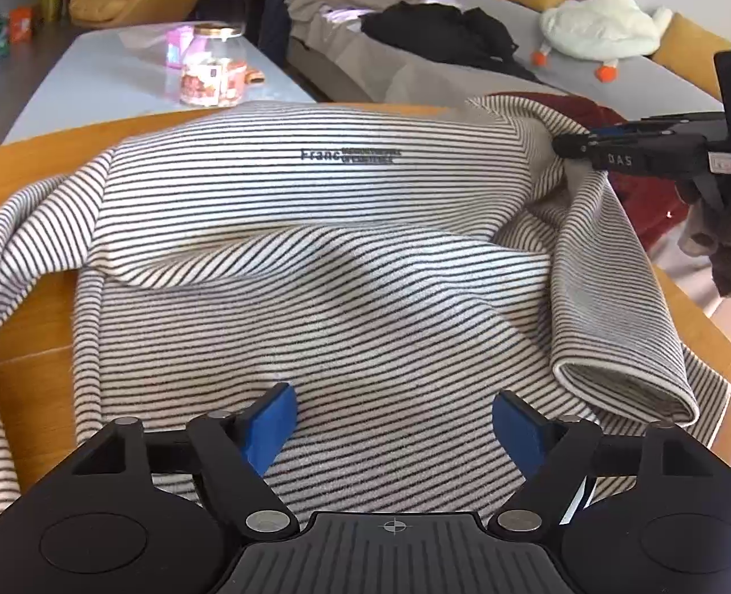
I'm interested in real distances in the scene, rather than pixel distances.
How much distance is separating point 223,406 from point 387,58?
1.438m

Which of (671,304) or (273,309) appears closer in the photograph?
(273,309)

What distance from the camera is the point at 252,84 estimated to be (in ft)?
2.573

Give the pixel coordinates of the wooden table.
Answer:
(27, 145)

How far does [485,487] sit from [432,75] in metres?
1.232

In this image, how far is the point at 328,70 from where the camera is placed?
172.7 cm

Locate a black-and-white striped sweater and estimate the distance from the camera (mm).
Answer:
(334,236), 196 mm

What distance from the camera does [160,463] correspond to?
8.5 centimetres

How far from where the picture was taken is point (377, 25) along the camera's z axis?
1362 millimetres

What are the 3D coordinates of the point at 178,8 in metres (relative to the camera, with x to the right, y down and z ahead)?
(-1.006, -1.495, 1.698)

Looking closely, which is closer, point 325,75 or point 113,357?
point 113,357

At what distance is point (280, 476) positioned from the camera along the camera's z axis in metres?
0.132

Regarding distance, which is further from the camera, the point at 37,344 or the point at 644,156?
the point at 644,156

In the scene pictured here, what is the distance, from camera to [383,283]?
0.188 m

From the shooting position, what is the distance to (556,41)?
1265 millimetres

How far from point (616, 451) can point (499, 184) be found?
0.205 meters

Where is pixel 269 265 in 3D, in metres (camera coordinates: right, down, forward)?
(-0.043, -0.014, 0.188)

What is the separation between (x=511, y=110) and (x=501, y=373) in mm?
194

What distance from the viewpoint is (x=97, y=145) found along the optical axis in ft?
0.947
